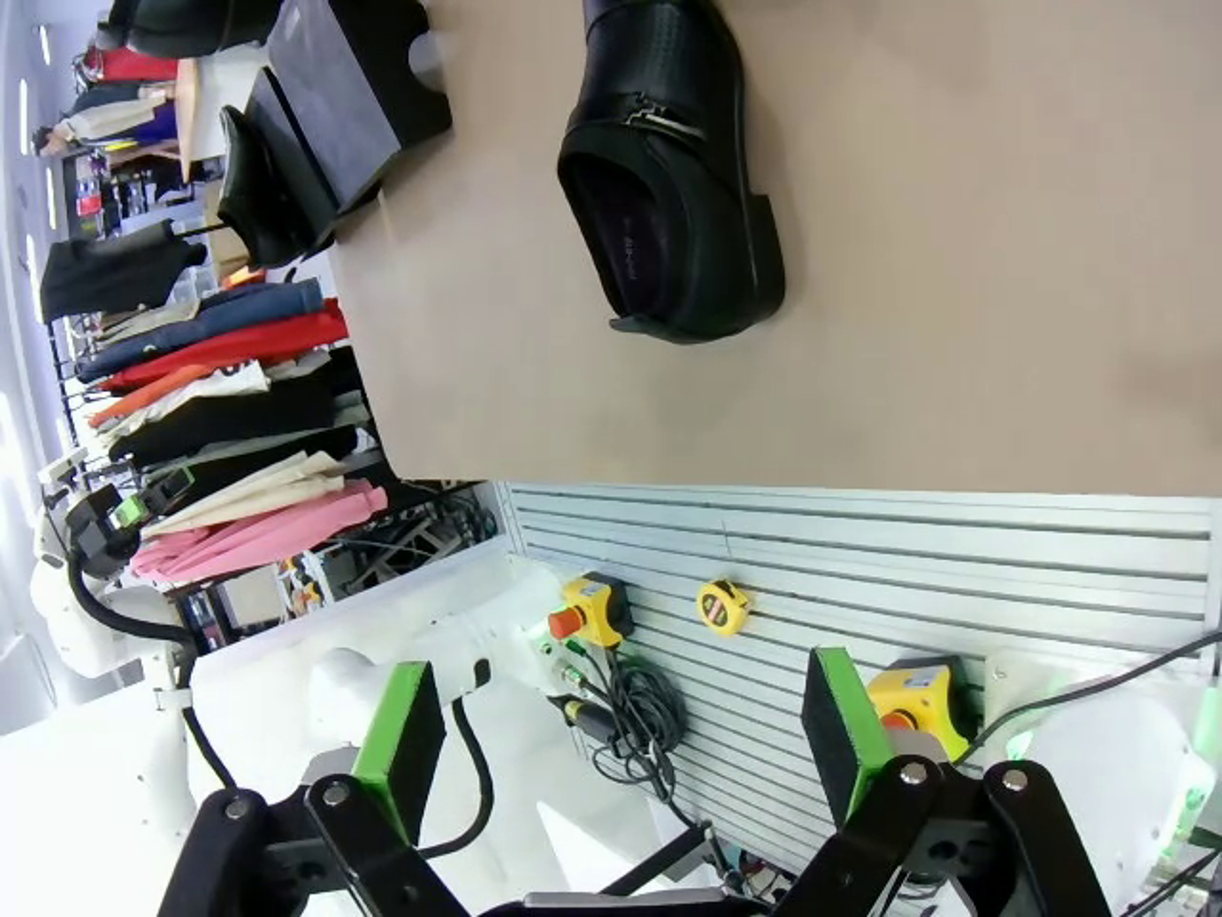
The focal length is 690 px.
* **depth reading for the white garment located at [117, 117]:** 3149 millimetres
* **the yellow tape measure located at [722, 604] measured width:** 59 millimetres
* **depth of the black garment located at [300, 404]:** 1815 millimetres
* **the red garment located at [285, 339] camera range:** 1747 millimetres
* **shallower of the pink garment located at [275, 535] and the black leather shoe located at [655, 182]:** The black leather shoe
